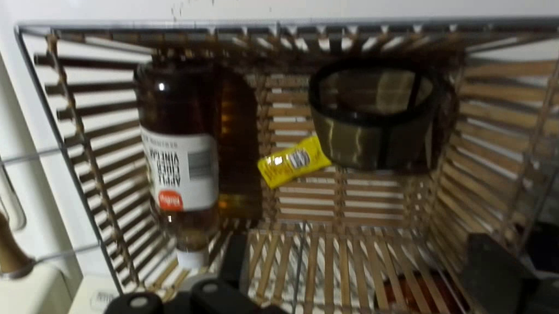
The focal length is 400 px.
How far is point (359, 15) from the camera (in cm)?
30.4
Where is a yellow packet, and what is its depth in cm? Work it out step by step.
Pixel: (293, 161)
Edge pixels: (286, 148), (300, 177)
Apparent span = √((300 - 286)² + (177 - 148)²) = 32 px
Physical span ≈ 3.2 cm
Distance from the camera = focal length · physical span / apparent span = 400 · 3.2 / 32 = 40.0 cm
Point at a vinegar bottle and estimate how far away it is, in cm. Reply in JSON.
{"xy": [181, 168], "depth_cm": 34.2}
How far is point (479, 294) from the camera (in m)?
0.149
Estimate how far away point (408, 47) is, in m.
0.280
